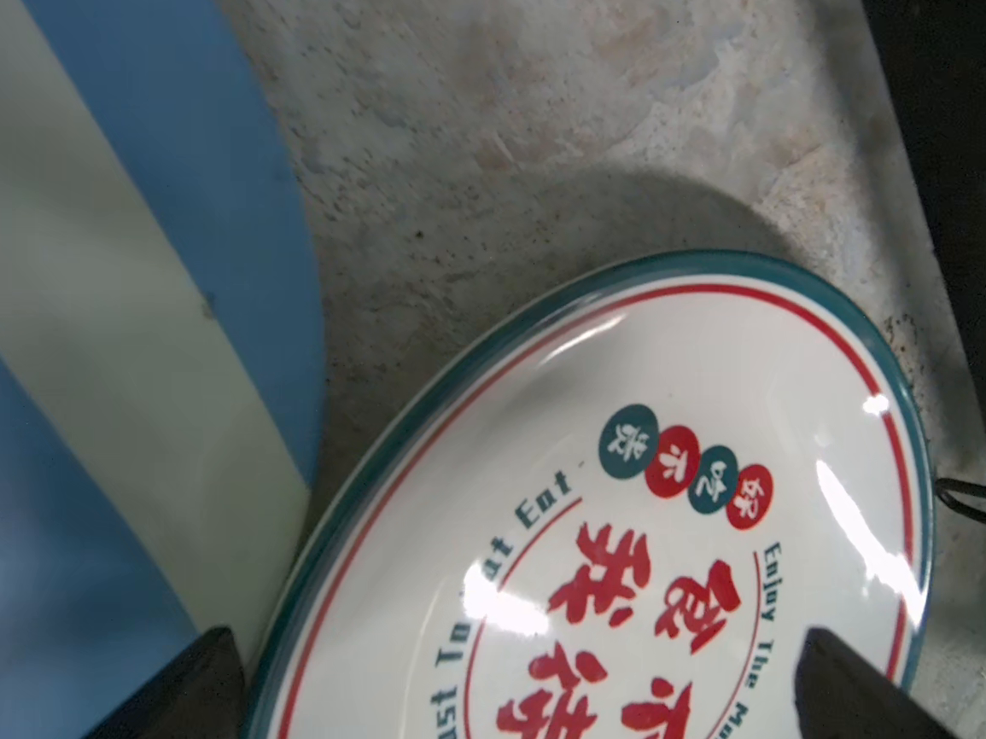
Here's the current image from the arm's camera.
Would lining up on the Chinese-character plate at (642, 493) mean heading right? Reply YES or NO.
YES.
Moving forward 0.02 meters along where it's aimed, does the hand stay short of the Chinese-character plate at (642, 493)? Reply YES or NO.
YES.
